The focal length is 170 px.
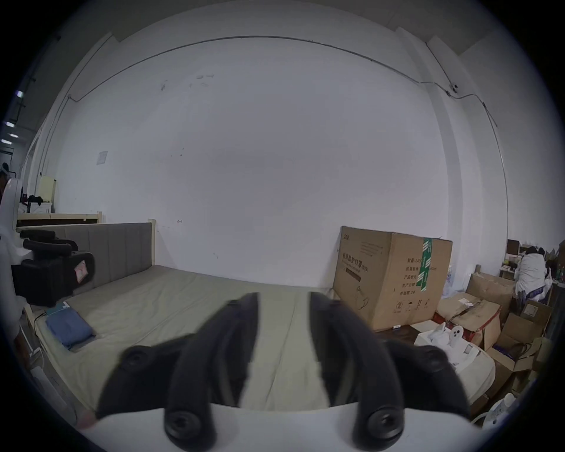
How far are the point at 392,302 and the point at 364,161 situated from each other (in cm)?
106.6

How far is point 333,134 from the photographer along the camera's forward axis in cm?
118.1

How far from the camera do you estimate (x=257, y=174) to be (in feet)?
3.864

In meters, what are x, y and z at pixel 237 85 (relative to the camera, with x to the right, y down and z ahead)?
(-0.409, -1.275, 1.129)

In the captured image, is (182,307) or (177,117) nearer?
(182,307)

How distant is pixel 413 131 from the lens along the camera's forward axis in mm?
1191

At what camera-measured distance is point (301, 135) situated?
117.6 cm

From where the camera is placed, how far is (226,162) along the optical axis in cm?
116.2

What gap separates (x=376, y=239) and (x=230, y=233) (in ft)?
3.111

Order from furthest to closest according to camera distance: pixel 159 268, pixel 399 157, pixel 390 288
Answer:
pixel 399 157 → pixel 159 268 → pixel 390 288

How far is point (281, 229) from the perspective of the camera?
1.202 metres

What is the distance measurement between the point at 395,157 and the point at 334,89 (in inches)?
33.22

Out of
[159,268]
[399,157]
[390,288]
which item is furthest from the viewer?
[399,157]

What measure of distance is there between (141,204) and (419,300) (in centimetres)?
211.0

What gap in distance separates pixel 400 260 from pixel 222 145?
1379mm

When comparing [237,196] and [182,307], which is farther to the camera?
[237,196]

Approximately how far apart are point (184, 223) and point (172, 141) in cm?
74.3

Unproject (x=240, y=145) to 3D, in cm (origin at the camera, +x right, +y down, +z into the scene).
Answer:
(-32.3, -61.6, 116.1)

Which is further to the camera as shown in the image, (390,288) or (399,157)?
(399,157)

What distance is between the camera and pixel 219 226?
1.176 metres

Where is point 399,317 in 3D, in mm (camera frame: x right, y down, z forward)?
(596, 462, 632)

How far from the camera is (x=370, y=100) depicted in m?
1.164

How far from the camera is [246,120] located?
115.2 centimetres
